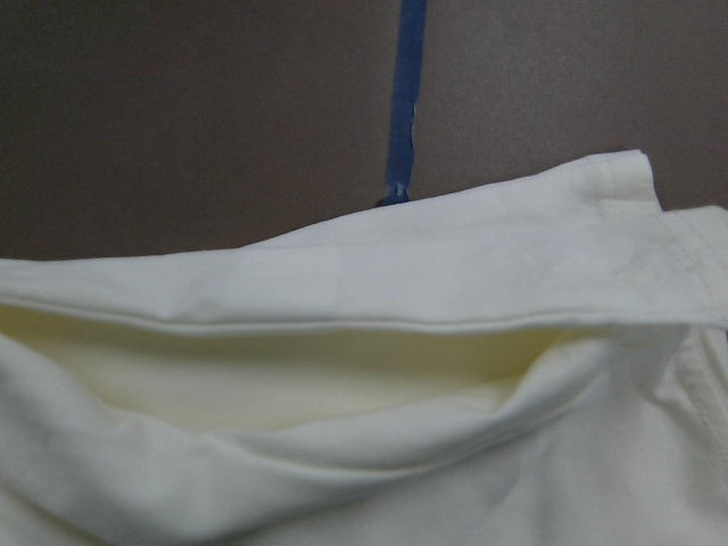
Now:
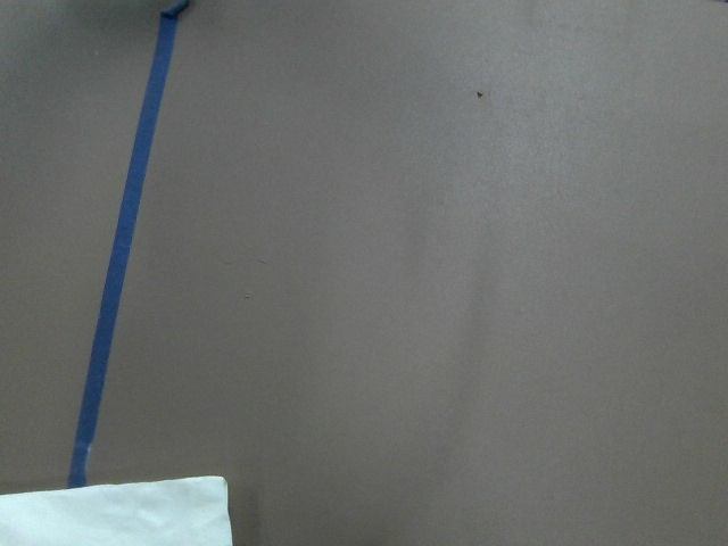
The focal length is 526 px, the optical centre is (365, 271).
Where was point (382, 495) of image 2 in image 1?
out of view
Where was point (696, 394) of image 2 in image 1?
out of view
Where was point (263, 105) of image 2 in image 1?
out of view
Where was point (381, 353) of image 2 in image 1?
out of view
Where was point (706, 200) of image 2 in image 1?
out of view
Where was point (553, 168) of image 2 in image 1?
out of view
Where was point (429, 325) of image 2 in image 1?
out of view
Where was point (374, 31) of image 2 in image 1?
out of view
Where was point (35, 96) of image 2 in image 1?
out of view
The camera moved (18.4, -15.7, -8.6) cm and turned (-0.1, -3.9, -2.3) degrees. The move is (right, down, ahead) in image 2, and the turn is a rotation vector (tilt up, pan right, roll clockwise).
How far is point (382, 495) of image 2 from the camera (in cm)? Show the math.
In image 1: out of view, so can't triangulate
Estimated depth ≈ 28.1 cm
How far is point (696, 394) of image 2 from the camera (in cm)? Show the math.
In image 1: out of view, so can't triangulate
Estimated depth ≈ 28.7 cm
